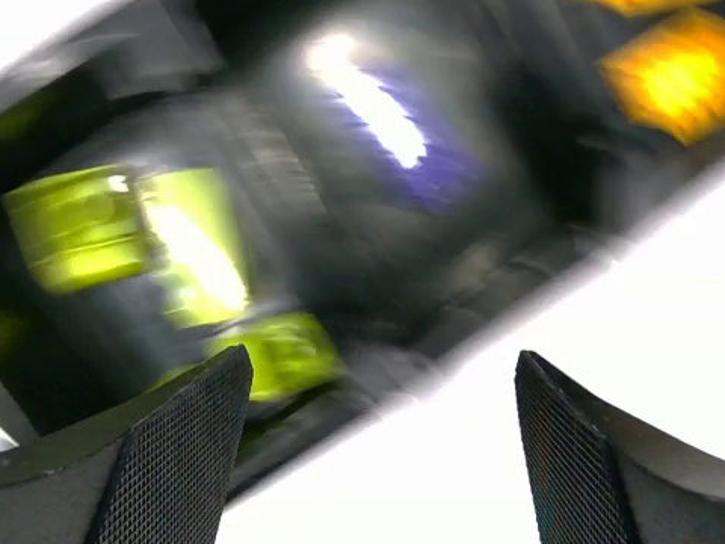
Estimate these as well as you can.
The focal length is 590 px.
1. what's the real distance the point at (659,458) to the point at (397,154)
A: 13.4 inches B: 8.4 inches
B
2. Which one is deeper in the image, the point at (6,491) or the point at (397,154)?
A: the point at (397,154) B: the point at (6,491)
A
3. Between the point at (378,514) and the point at (659,458), which is further from where the shot was taken?
A: the point at (659,458) B: the point at (378,514)
B
4. The point at (6,491) to the point at (92,370), how far?
A: 9.1 inches B: 13.2 inches C: 6.3 inches D: 19.1 inches
A
5. From the viewpoint of this shot, is the point at (695,520) under 3.8 inches away?
A: No B: Yes
B
6. Need depth of the point at (92,370) from the camera.
A: 19.7 inches B: 6.2 inches C: 11.0 inches
C
